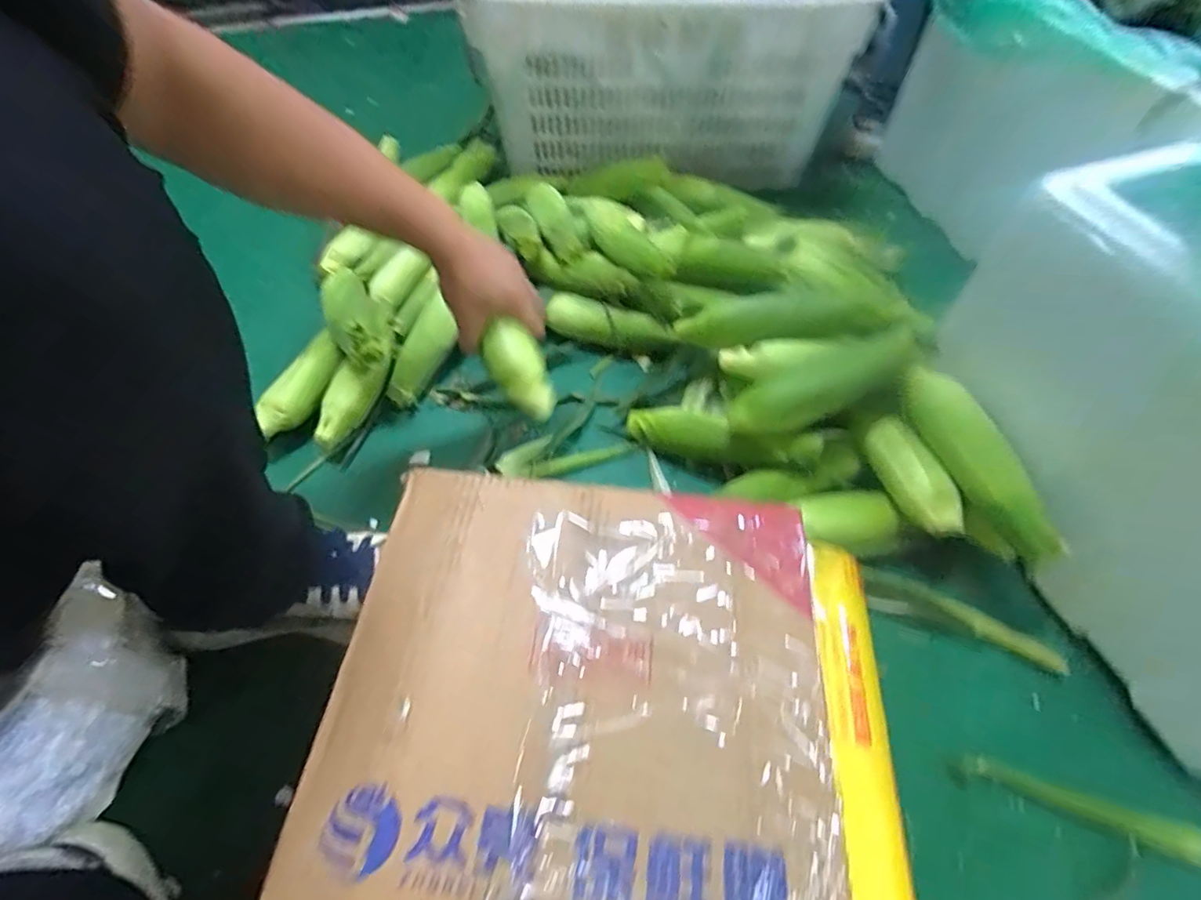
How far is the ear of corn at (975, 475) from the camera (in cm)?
52.2
